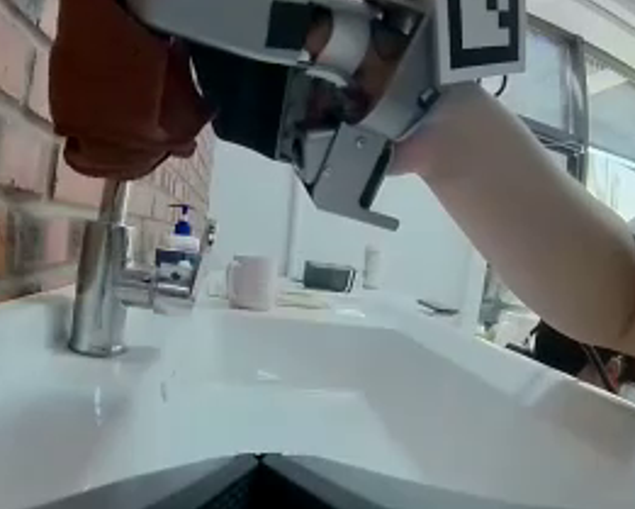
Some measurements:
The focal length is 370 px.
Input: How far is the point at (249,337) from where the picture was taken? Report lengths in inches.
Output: About 19.4 inches
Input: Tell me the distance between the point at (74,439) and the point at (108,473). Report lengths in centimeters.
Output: About 2.9 centimeters
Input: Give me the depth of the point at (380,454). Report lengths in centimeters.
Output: About 37.6 centimeters
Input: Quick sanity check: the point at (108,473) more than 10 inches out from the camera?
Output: No
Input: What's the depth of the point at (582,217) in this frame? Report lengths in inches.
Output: About 8.0 inches
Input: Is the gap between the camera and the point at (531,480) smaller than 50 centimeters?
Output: Yes
